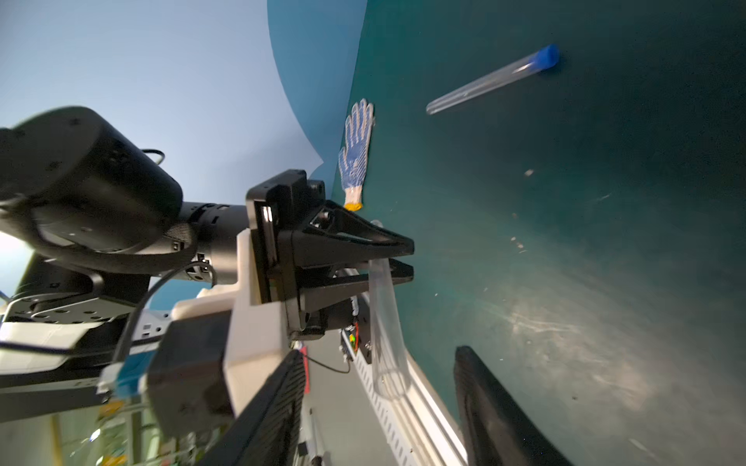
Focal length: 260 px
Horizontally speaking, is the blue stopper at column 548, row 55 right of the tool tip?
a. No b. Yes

b.

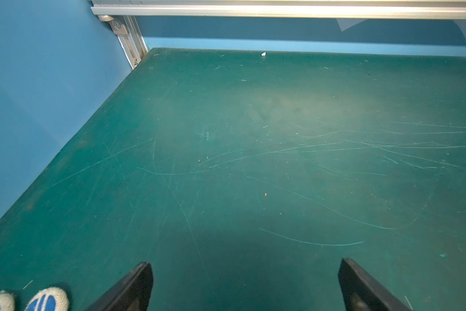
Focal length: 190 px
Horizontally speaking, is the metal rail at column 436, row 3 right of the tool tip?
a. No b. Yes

b.

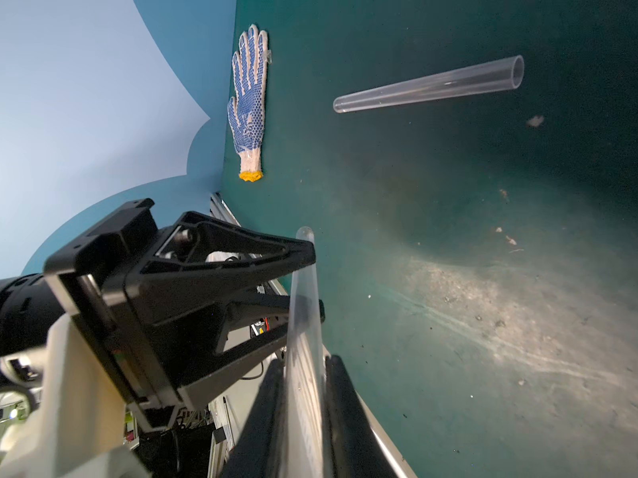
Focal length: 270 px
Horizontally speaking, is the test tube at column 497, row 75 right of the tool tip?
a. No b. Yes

b.

